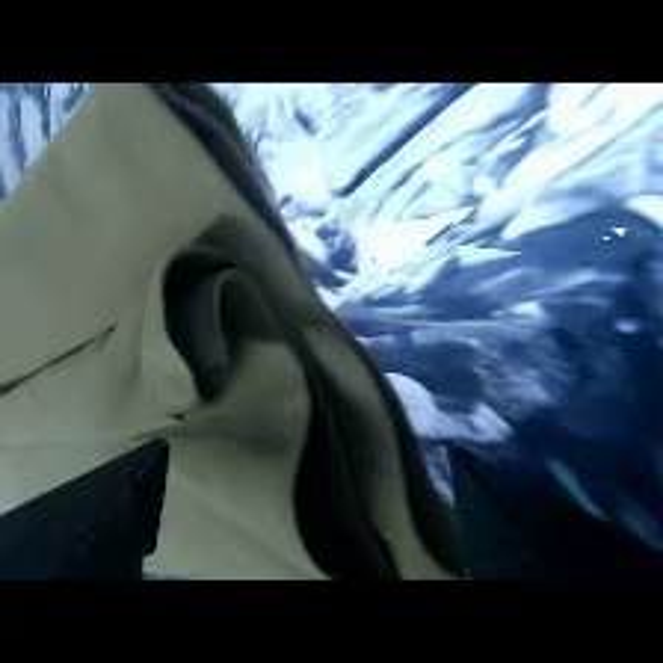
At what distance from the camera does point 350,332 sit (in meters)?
0.200

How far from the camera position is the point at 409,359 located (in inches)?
7.44

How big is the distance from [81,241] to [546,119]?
17.5 cm

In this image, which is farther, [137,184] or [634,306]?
[137,184]

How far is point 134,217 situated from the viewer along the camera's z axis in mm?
230

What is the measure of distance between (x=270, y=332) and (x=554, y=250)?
0.094m

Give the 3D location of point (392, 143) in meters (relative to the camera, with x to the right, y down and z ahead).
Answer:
(0.024, -0.054, 0.162)

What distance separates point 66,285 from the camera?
273 mm

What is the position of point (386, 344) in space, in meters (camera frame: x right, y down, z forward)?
(0.027, -0.007, 0.192)

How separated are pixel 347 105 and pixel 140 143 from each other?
0.078m

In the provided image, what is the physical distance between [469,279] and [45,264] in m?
0.182

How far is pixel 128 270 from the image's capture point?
0.804ft

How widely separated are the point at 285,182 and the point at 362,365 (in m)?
0.057

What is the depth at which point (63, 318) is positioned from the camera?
28.4 cm

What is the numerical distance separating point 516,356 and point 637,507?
0.149 feet

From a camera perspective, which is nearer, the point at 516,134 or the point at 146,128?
the point at 516,134

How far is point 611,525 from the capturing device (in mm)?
169

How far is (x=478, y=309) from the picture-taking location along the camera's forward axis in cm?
16.7

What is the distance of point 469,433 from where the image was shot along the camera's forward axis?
7.37 inches

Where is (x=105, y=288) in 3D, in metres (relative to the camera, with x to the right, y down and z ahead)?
(-0.070, -0.030, 0.259)

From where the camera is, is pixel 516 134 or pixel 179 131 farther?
pixel 179 131
